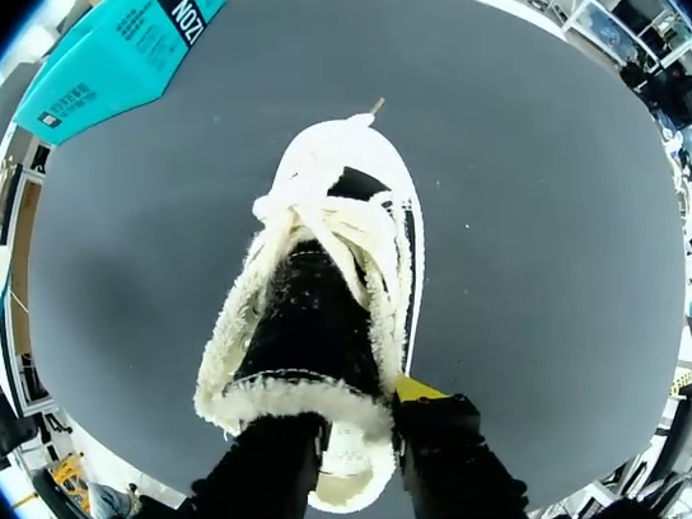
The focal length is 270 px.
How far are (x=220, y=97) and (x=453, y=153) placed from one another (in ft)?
0.744

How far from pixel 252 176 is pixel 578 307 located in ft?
1.018

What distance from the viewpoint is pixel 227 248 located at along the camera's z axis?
0.635 feet

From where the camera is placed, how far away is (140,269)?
0.644 ft

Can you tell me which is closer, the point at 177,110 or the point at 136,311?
the point at 136,311

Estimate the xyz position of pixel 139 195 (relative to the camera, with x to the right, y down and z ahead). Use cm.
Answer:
(-20.8, -6.6, 20.5)

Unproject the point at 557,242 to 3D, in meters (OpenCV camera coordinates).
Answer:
(0.187, -0.017, 0.183)

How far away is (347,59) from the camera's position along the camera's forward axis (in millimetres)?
209

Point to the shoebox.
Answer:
(124,41)

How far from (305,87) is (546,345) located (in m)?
0.313

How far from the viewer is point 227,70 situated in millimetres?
216

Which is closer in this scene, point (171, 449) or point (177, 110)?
point (171, 449)

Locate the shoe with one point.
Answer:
[351, 188]

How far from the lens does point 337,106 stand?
203mm

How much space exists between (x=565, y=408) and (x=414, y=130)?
0.300 meters

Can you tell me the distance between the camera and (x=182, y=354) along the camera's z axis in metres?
0.187

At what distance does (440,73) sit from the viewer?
20.4 cm

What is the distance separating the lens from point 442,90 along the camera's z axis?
20.2cm
